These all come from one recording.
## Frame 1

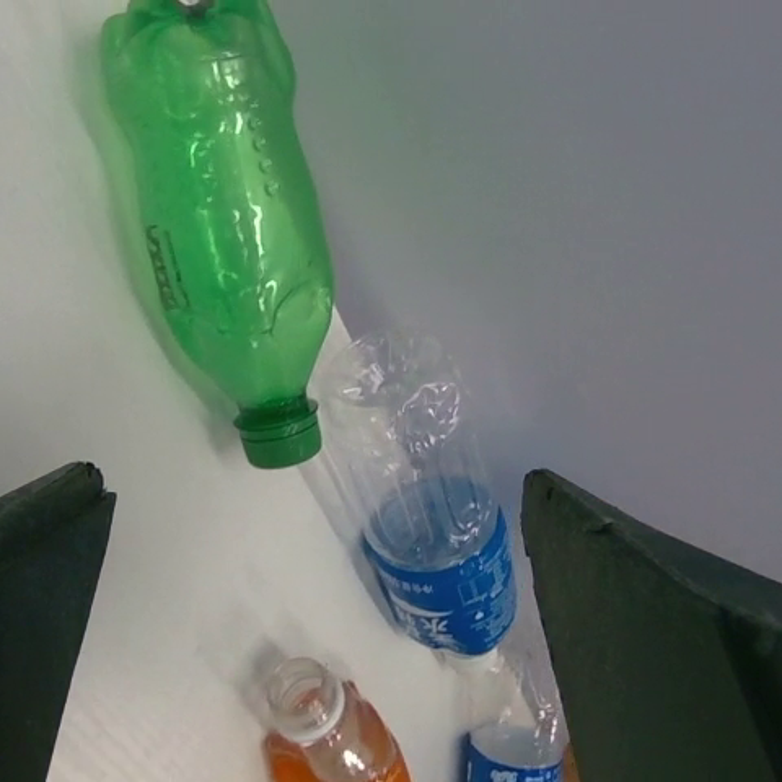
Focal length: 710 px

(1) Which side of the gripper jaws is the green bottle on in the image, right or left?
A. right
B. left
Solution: B. left
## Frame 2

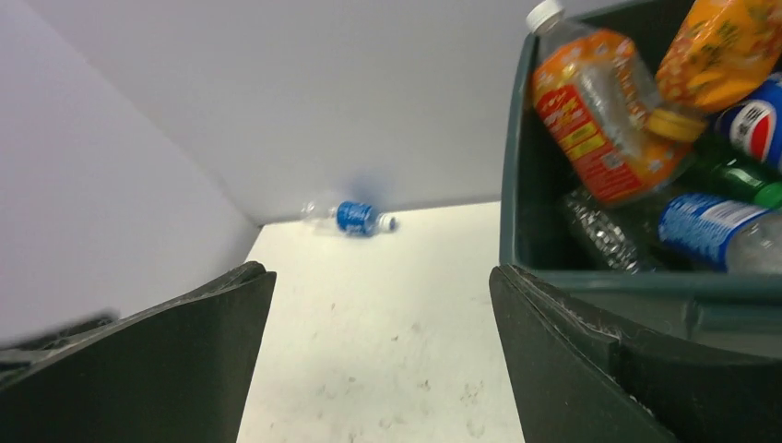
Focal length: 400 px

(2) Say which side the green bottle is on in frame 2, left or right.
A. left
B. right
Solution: B. right
